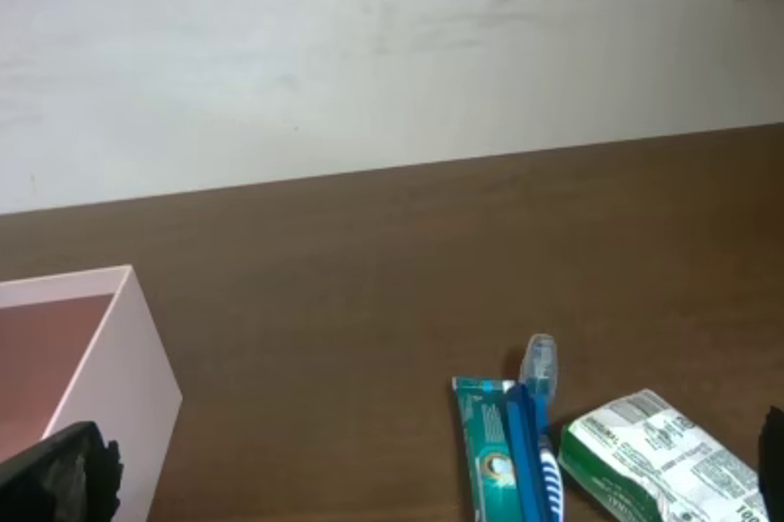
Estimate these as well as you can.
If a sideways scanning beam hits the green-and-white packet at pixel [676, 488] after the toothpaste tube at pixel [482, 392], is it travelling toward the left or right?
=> Right
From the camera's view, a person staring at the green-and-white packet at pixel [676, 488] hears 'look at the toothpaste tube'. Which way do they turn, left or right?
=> Left
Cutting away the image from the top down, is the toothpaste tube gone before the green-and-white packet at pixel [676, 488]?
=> Yes
